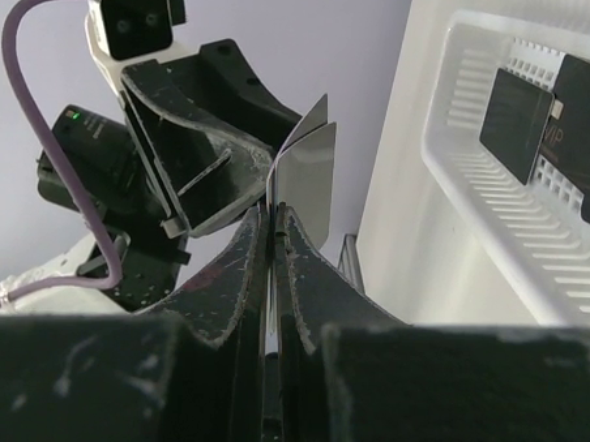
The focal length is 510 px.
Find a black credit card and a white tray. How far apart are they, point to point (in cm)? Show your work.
Black credit card: pixel (520, 106), depth ≈ 30.5 cm
White tray: pixel (552, 256), depth ≈ 23.1 cm
Offset across the image ≈ 7.6 cm
Depth offset = 30.5 − 23.1 = 7.4 cm
Distance = √(offset across the image² + depth offset²) = √(7.6² + 7.4²) = 10.6 cm
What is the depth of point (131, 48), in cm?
30.6
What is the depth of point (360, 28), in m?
0.69
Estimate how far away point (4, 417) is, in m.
0.03
